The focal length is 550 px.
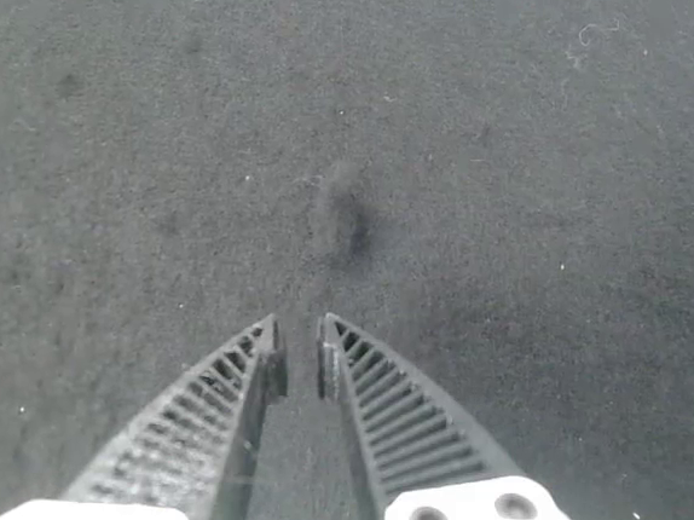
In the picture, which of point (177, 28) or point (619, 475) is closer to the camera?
point (619, 475)

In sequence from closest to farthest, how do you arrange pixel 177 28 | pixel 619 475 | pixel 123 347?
pixel 619 475
pixel 123 347
pixel 177 28

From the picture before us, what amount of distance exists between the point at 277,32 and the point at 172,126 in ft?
0.21

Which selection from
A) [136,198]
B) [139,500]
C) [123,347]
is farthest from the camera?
[136,198]

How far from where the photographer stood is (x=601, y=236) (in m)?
0.20

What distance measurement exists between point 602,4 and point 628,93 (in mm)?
47

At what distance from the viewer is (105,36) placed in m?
0.25

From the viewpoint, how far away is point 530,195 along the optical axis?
209 mm

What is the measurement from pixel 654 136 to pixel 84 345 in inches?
8.94

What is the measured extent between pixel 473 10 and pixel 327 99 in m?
0.08

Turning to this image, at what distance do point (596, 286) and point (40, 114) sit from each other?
0.763ft

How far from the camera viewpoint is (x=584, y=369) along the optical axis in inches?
7.27

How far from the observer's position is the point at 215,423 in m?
0.09

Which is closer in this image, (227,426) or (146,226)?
(227,426)

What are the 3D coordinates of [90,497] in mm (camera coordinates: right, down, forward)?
(-37, 34, 78)

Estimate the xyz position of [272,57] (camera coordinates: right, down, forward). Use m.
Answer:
(-0.032, -0.088, 0.239)

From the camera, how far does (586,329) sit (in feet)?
0.62

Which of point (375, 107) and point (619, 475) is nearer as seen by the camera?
point (619, 475)

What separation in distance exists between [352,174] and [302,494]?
0.382 feet

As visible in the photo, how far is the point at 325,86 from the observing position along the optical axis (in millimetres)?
232

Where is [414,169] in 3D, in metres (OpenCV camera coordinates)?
(0.026, -0.035, 0.215)

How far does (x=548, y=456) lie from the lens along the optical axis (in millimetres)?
175

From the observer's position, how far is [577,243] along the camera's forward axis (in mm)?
201
